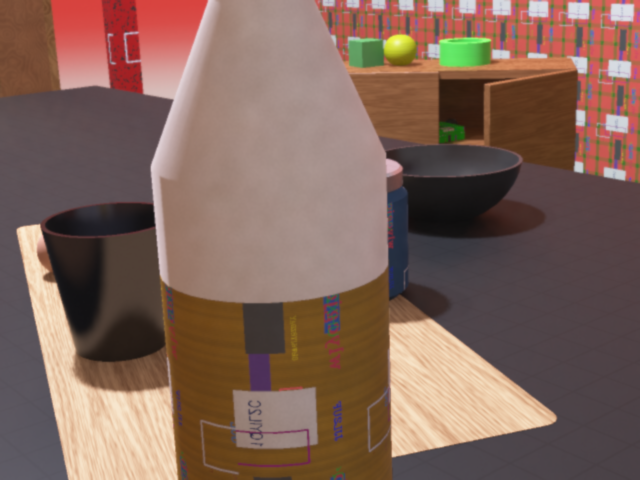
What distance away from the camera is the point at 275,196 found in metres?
0.293

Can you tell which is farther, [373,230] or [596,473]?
[596,473]

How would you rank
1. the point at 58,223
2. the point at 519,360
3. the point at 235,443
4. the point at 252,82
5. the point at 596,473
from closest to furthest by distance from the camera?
the point at 252,82, the point at 235,443, the point at 596,473, the point at 519,360, the point at 58,223

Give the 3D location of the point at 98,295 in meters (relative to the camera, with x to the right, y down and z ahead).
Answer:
(-0.137, 0.034, 0.624)

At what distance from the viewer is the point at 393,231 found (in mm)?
713

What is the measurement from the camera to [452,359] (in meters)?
0.628

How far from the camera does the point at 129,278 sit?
0.623 m

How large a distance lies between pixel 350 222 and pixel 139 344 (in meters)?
0.369

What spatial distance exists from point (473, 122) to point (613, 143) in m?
1.451

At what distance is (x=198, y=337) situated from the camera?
1.028 ft

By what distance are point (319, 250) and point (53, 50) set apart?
2187mm

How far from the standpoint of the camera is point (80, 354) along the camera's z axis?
25.74 inches

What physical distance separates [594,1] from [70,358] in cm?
317.3

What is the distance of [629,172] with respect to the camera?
3504 millimetres

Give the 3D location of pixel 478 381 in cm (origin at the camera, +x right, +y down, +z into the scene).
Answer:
(9.4, 8.3, 59.6)

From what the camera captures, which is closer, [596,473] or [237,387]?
[237,387]

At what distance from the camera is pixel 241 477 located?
1.051 ft
